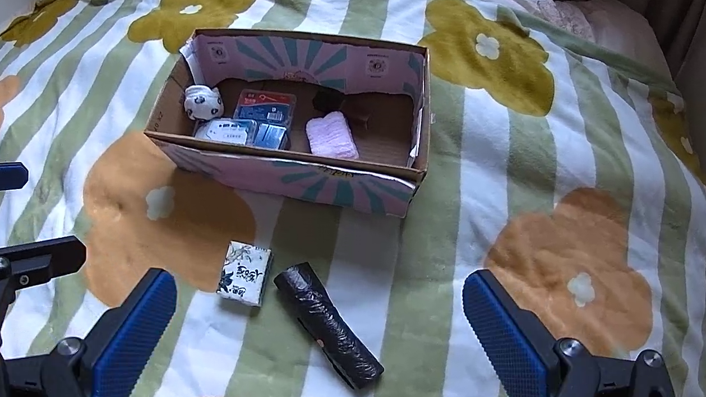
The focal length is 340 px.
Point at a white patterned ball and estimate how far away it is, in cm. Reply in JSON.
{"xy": [203, 102], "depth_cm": 41.7}
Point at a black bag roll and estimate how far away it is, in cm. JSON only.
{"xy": [329, 325], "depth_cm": 31.1}
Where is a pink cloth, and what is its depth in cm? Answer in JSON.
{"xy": [331, 135], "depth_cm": 41.1}
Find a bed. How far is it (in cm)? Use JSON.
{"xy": [569, 140], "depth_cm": 38.3}
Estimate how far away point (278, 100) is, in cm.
45.0
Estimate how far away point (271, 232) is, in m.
0.39
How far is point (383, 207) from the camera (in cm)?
37.3
